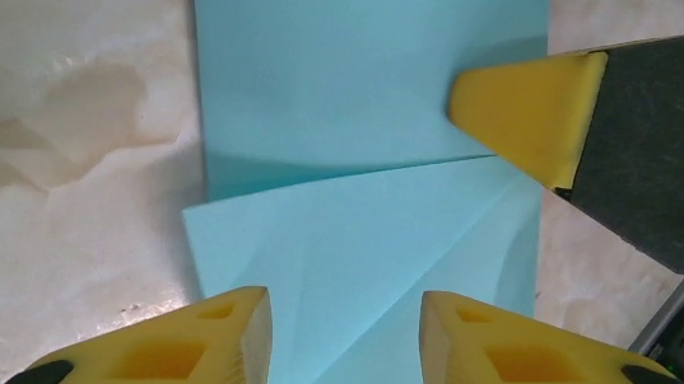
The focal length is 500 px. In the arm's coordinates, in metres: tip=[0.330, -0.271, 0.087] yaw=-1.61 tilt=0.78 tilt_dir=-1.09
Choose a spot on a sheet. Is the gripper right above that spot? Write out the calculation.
Sheet: at (362, 14)
Where the gripper would land: (187, 228)
Error right in the image ~ 0.058 m
Error up in the image ~ 0.066 m
Image right, in the arm's axes = (cos(yaw), sin(yaw)) = (cos(-1.61), sin(-1.61)) = (-0.039, -0.999)
Image up, in the arm's axes = (-sin(yaw), cos(yaw)) = (0.999, -0.039)
Move = error right * image right + error up * image up = 0.058 * (-0.039, -0.999) + 0.066 * (0.999, -0.039) = (0.064, -0.061) m
New position = tip + move = (0.330, -0.271) + (0.064, -0.061) = (0.394, -0.332) m
Distance to move = sqrt(0.064**2 + (-0.061)**2) = 0.088 m
Lined up (within 0.02 m)? 0.088 >= 0.02, so no
